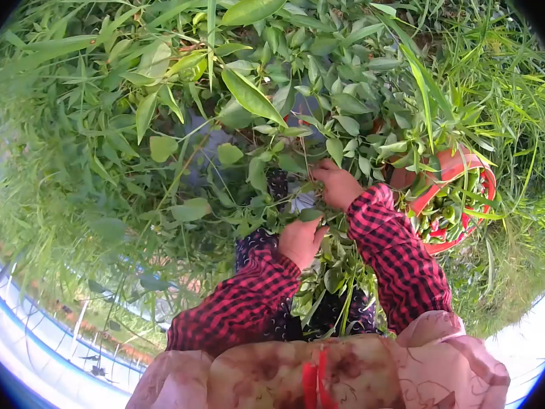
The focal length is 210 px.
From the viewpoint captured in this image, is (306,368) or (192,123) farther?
(192,123)

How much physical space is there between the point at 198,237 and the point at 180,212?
43.0 centimetres

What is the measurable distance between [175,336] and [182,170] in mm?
303

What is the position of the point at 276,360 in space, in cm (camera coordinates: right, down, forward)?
(0.5, 17.5, 18.9)

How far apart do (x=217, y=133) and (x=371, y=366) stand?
0.721 m

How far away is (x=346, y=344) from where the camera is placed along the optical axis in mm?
199

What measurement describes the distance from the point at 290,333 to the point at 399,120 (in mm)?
459

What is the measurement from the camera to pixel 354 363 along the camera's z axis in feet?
0.525

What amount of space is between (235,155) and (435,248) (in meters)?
0.618

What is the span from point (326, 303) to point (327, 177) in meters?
0.313

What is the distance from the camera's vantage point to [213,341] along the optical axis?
0.229 metres

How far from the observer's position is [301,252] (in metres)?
0.339

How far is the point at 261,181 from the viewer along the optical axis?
0.480 metres

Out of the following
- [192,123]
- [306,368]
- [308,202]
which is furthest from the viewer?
[308,202]

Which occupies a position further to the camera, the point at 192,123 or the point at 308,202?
the point at 308,202

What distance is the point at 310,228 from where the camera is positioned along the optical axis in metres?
0.344

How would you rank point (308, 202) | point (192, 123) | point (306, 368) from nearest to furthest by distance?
1. point (306, 368)
2. point (192, 123)
3. point (308, 202)

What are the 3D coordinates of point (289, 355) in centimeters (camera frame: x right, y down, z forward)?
(2.0, 16.8, 19.0)

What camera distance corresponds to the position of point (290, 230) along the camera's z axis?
0.351m

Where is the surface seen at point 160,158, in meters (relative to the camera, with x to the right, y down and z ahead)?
(-0.207, -0.086, 0.343)

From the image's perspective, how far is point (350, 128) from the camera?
0.304 meters

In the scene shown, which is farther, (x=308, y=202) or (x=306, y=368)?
(x=308, y=202)

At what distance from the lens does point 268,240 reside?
1.457 feet
